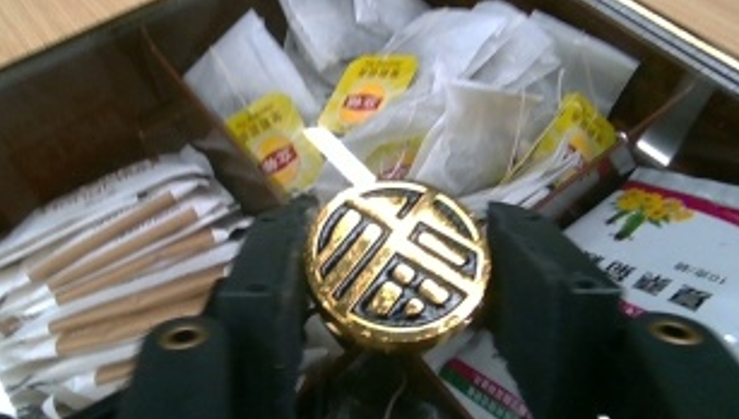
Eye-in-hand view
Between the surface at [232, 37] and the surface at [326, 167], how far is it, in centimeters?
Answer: Roughly 6.9 centimeters in a straight line.
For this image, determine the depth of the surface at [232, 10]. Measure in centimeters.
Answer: It's about 18.0 centimeters away.
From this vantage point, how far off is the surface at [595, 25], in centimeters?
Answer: Close to 17.6 centimeters.
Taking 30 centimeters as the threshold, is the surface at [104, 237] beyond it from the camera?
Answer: No.
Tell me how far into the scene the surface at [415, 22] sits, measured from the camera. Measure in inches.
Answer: 7.4 inches, roughly.
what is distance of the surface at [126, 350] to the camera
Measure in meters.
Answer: It's roughly 0.117 meters from the lens.
